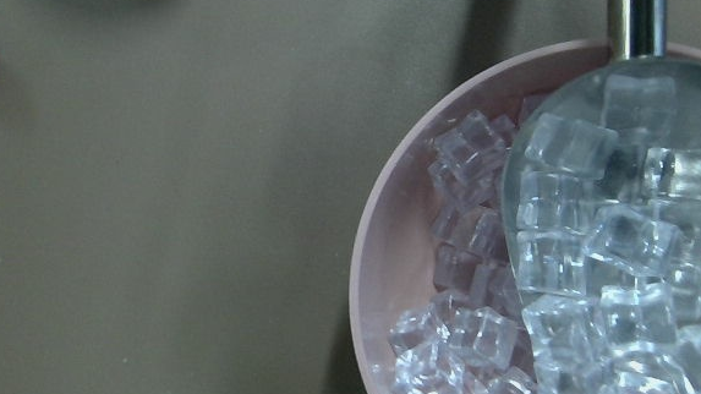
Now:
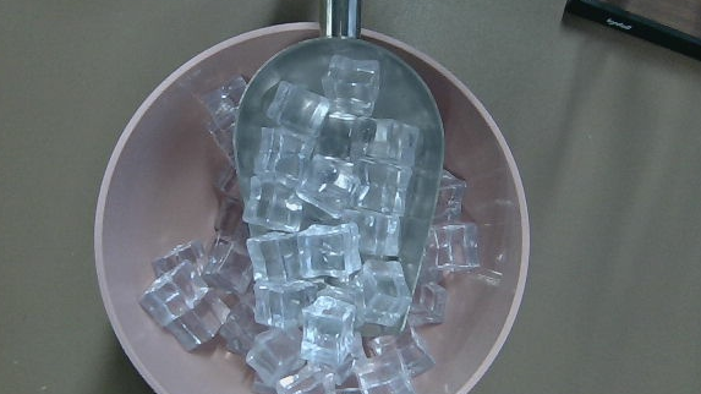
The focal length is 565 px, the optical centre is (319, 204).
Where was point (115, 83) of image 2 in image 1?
[294, 129]
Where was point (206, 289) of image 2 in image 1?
[462, 368]
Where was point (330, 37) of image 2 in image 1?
[627, 58]
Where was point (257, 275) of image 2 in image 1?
[537, 352]
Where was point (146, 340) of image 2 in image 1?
out of view
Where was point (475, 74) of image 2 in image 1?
out of view
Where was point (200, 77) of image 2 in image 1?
[440, 121]
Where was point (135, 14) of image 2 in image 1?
[307, 48]
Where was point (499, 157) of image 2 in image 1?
out of view
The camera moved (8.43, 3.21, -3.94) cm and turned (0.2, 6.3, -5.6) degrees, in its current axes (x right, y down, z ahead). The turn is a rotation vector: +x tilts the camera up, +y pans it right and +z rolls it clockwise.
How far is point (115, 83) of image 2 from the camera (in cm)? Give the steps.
Match in image 1: (294, 129)
Lens distortion: small
Corrected for the turn = (294, 129) rotated by (-0.2, -6.3, 5.6) degrees = (239, 125)
Shift in x = 239 − 115 = 124 px
Pixels from centre = 239 − 319 = -80 px
Depth = (focal length × move right − pixels from centre × move ahead) ÷ shift = (565 × 8.43 − (-80) × (-3.94)) ÷ 124 = (4762.95 − 315.2) ÷ 124 = 4447.75 ÷ 124 = 35.9 cm
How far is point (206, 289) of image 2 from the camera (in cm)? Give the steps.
Match in image 1: (462, 368)
Lens distortion: small
Corrected for the turn = (462, 368) rotated by (-0.2, -6.3, 5.6) degrees = (381, 377)
Shift in x = 381 − 206 = 175 px
Pixels from centre = 381 − 319 = 62 px
Depth = (focal length × move right − pixels from centre × move ahead) ÷ shift = (565 × 8.43 − 62 × (-3.94)) ÷ 175 = (4762.95 − (-244.28)) ÷ 175 = 5007.23 ÷ 175 = 28.6 cm
